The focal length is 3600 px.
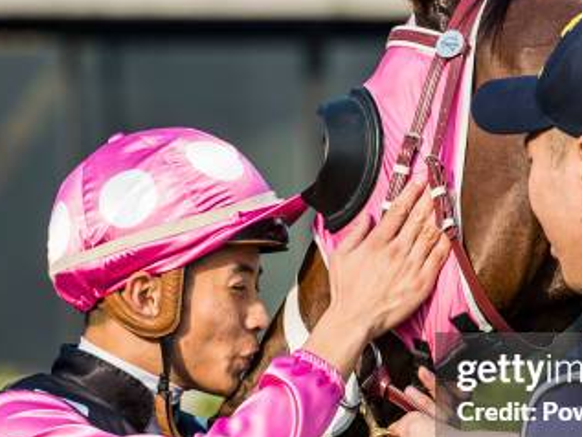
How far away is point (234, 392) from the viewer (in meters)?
6.17

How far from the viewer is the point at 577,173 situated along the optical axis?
4357 mm

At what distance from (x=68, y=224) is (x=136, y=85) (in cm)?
1264

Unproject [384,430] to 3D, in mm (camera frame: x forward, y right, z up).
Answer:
(5854, 152, -345)

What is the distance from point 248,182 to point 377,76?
452mm

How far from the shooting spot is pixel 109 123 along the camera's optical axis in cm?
1838

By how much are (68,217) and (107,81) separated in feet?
41.5

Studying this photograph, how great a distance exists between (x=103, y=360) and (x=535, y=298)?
75 cm

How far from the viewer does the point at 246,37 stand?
1825 cm

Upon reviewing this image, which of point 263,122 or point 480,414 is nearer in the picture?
point 480,414

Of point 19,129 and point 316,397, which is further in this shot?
point 19,129

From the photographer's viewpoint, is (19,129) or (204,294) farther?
(19,129)

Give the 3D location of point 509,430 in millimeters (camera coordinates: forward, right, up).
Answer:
(5563, 338, -328)

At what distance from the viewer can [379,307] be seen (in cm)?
551

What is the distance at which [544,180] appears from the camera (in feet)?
14.7

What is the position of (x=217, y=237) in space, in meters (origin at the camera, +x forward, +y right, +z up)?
(5.63, -0.11, -0.03)

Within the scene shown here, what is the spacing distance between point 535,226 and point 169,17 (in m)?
12.1

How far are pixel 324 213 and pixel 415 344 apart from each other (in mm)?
302

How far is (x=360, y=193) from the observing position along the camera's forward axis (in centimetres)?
596

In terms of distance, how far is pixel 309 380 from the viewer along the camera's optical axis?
17.3 feet

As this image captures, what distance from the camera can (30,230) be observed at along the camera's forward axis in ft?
60.6
